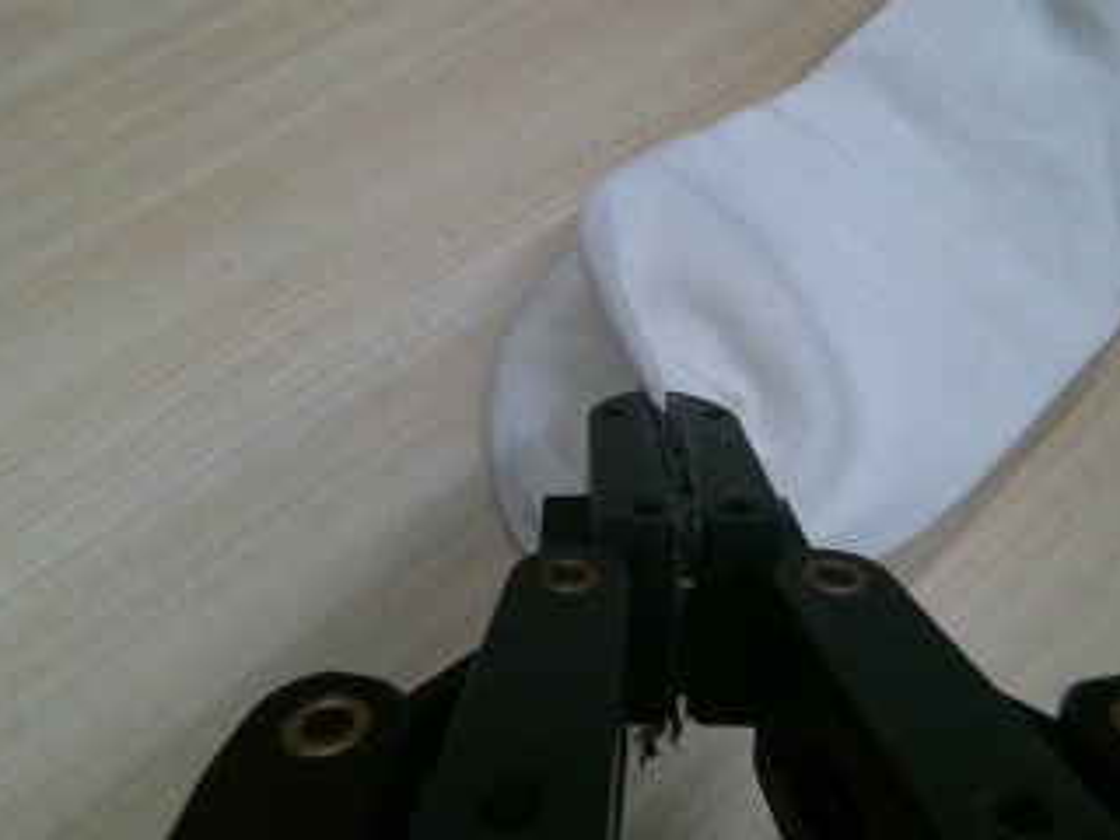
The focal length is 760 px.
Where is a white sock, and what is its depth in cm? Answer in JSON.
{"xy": [862, 267], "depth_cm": 13.9}
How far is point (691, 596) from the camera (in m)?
0.077
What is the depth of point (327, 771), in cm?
5.5
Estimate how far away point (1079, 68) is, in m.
0.167
